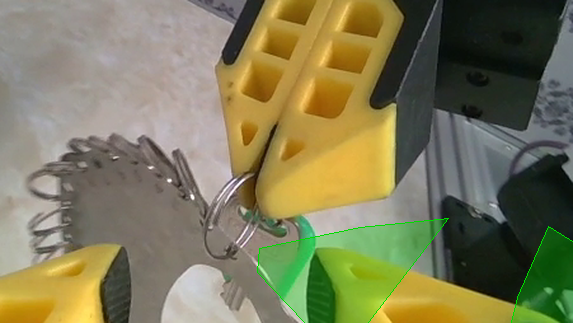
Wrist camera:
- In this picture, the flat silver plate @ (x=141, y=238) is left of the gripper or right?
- Left.
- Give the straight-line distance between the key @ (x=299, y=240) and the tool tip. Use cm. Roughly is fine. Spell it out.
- Five centimetres.
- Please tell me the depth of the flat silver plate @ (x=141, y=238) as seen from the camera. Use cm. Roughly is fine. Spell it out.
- Fourteen centimetres.
